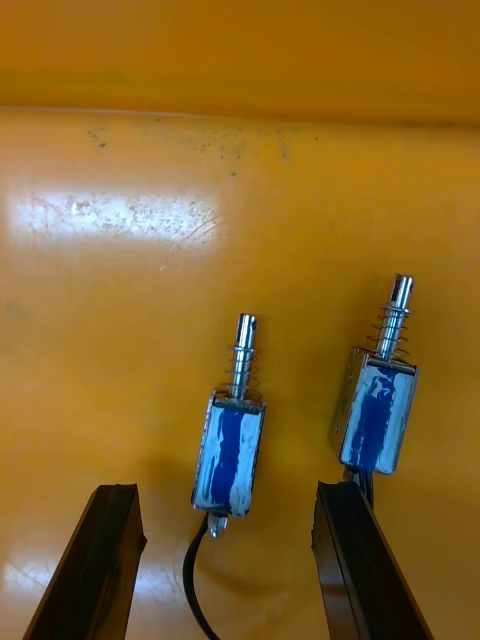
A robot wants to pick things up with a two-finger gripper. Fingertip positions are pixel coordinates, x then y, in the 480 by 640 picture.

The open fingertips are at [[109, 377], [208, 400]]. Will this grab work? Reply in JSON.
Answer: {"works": false, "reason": "finger_hits_object"}

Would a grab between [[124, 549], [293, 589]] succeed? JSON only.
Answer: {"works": false, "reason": "misses"}

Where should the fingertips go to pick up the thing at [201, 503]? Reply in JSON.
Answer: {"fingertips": [[170, 393], [302, 418]]}

